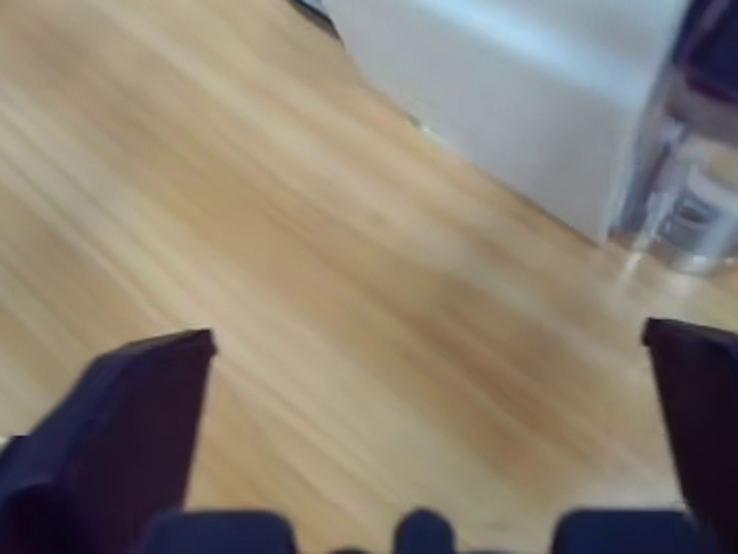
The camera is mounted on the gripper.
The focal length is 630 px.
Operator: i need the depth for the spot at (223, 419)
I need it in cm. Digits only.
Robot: 36.5
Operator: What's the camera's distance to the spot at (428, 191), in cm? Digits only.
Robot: 36.7
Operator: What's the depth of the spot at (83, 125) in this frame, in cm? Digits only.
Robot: 44.6
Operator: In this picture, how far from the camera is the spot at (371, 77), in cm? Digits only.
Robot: 37.8
